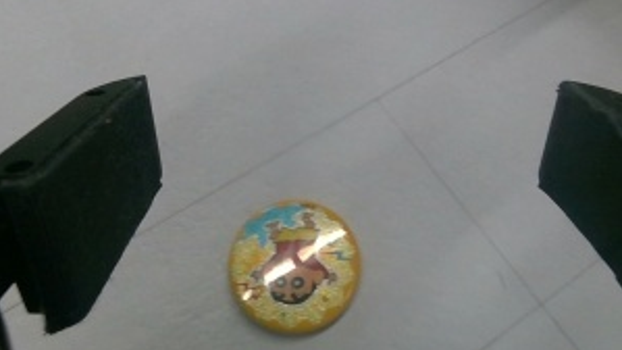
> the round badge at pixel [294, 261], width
42mm
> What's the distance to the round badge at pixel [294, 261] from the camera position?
148mm
